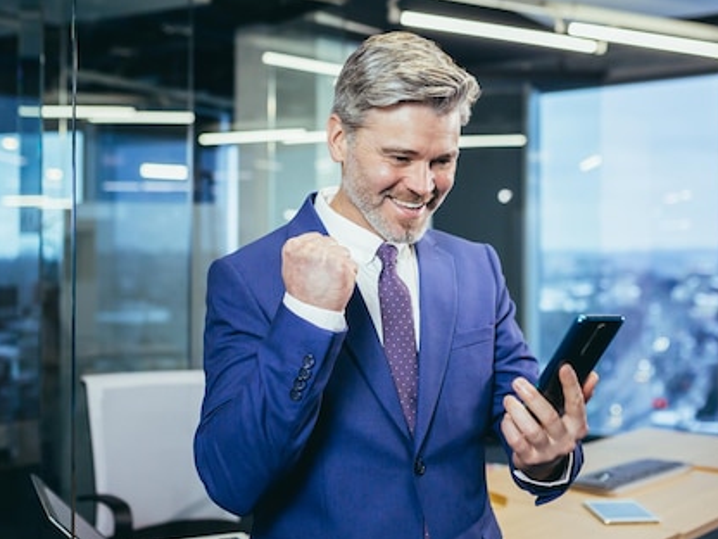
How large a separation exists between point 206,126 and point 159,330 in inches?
47.5

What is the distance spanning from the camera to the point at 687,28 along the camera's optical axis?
4211 mm

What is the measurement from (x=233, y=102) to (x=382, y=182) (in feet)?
13.6

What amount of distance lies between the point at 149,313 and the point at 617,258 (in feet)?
12.5

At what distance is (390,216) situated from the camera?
1.38 m

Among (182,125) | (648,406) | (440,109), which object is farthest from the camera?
(648,406)

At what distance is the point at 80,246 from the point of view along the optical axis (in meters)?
5.12

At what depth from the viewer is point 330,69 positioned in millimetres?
5213

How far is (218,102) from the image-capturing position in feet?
17.5

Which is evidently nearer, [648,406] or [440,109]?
[440,109]

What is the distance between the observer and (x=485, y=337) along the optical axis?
1.49 m

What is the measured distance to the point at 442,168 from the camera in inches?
54.5

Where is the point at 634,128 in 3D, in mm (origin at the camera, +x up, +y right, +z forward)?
(1118, 2188, 7136)

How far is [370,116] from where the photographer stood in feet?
4.43

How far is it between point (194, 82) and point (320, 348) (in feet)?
14.3

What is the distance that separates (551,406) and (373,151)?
459mm

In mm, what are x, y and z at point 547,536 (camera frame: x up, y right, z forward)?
(-678, 481, 2316)

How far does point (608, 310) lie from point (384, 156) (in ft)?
20.3

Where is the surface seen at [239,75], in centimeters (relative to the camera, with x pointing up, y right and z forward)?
(114, -70, 533)

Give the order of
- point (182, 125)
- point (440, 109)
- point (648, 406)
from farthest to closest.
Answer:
point (648, 406) → point (182, 125) → point (440, 109)

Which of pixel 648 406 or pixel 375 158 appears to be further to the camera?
pixel 648 406

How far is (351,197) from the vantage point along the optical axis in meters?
1.42

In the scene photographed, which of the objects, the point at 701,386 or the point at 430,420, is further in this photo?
the point at 701,386
